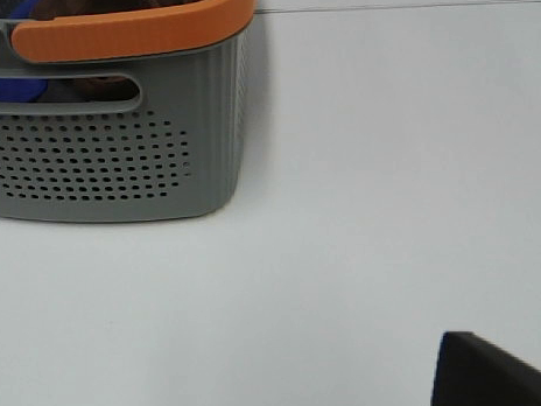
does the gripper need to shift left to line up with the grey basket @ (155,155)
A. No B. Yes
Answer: B.
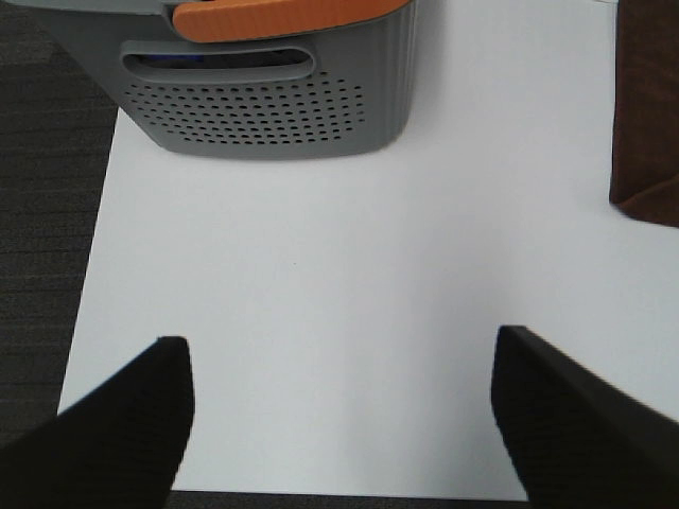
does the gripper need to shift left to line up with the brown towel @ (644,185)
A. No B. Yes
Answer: A.
